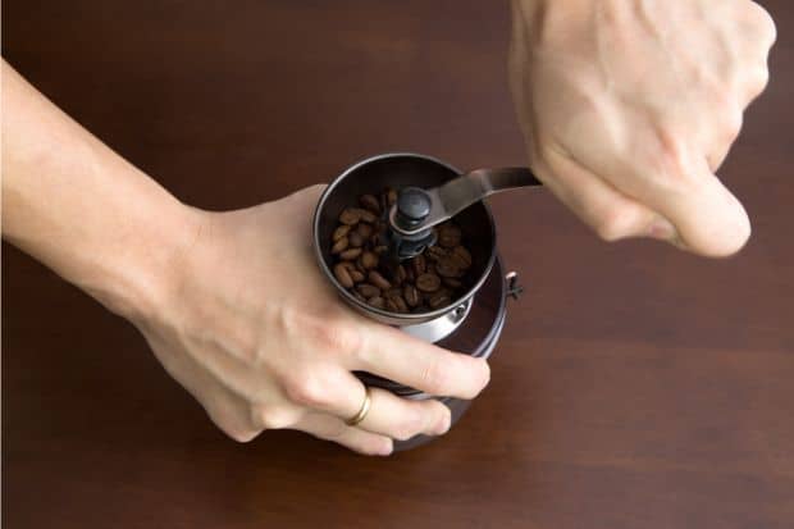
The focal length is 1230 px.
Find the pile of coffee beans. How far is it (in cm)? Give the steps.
Location: (396, 277)
Edges: (333, 235), (465, 290)
Span in the image = √((465 − 333)² + (290 − 235)²) = 143 px
Real span ≈ 6.2 cm
Distance = focal length × real span ÷ span in the image = 1230 × 6.2 ÷ 143 = 53.3 cm
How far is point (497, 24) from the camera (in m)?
0.722
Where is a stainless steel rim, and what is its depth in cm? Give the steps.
Location: (379, 311)
Edges: (328, 186), (456, 306)
Span in the image = √((456 − 328)² + (306 − 186)²) = 175 px
Real span ≈ 7.2 cm
Distance = focal length × real span ÷ span in the image = 1230 × 7.2 ÷ 175 = 50.6 cm
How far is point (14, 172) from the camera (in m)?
0.519
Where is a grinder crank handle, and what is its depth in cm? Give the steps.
Location: (452, 197)
Edges: (389, 220), (529, 170)
Span in the image = √((529 − 389)² + (220 − 170)²) = 149 px
Real span ≈ 6.1 cm
Distance = focal length × real span ÷ span in the image = 1230 × 6.1 ÷ 149 = 50.4 cm
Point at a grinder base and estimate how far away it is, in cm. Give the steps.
Location: (461, 342)
Edges: (395, 450), (505, 283)
Span in the image = √((505 − 395)² + (450 − 283)²) = 200 px
Real span ≈ 9.2 cm
Distance = focal length × real span ÷ span in the image = 1230 × 9.2 ÷ 200 = 56.6 cm
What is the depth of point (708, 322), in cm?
63.4
